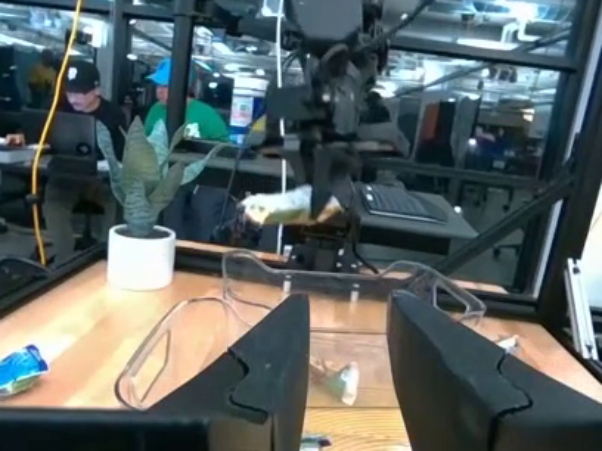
Q1. is pixel (124, 193) more distant from the lens than pixel (195, 268)
(yes/no)
A1. No

Q2. what is distance between the table at pixel (80, 311) and pixel (531, 34)
A2. 379.6 centimeters

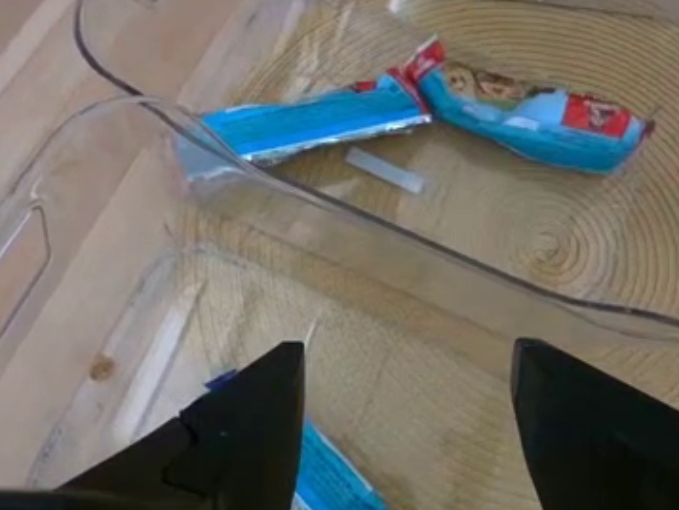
Q3. what is distance between pixel (558, 172) and pixel (360, 115)
A3. 11.2 centimeters

